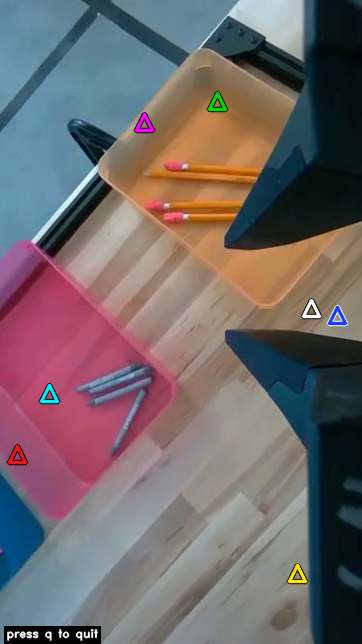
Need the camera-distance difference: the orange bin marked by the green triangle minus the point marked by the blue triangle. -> 5.8 cm
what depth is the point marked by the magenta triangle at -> 37.9 cm
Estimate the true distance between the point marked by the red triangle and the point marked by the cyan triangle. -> 7.6 cm
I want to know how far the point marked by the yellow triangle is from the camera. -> 33.8 cm
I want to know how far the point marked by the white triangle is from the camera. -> 36.8 cm
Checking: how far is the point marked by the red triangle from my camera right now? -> 37.4 cm
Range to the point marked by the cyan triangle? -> 42.0 cm
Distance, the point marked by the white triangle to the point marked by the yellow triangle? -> 27.4 cm
